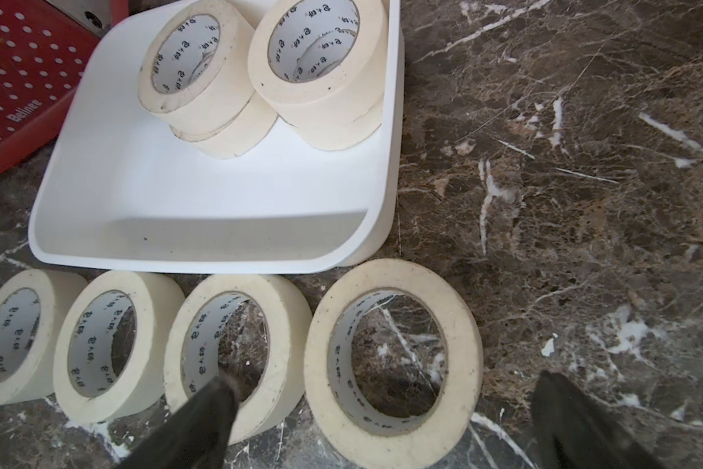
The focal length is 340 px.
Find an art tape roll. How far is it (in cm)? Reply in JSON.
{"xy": [390, 445], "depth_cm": 20.1}
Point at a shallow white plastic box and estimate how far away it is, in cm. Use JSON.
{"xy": [141, 204], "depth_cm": 38.1}
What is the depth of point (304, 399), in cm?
26.2
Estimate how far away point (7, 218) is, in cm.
45.8
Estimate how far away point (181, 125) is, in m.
0.308
